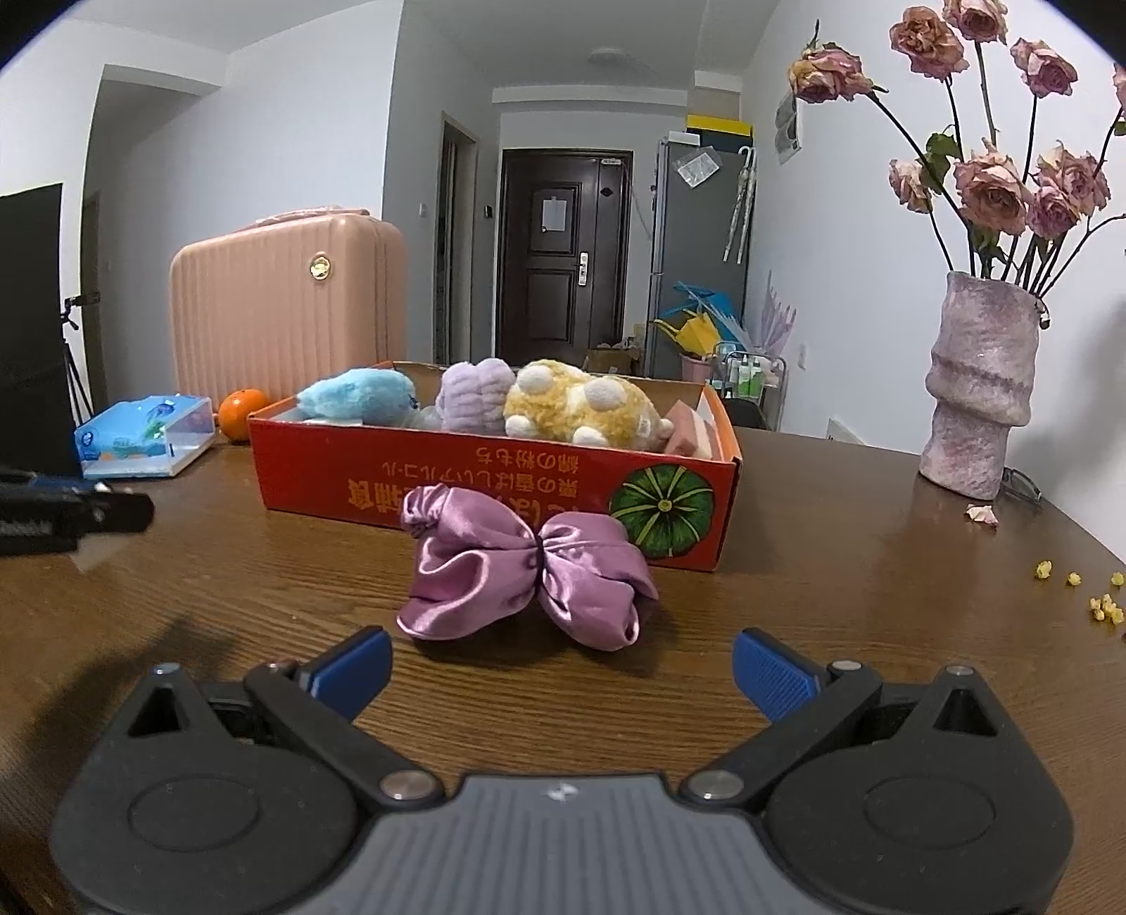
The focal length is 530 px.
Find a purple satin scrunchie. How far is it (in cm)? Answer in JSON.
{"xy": [483, 564], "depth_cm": 21.5}
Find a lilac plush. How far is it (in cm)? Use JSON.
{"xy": [471, 398], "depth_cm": 35.6}
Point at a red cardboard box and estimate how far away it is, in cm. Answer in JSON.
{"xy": [357, 474], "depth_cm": 31.8}
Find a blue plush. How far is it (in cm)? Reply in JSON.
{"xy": [373, 395], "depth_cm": 34.4}
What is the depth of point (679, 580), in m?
0.298
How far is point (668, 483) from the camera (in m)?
0.283
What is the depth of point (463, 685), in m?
0.214
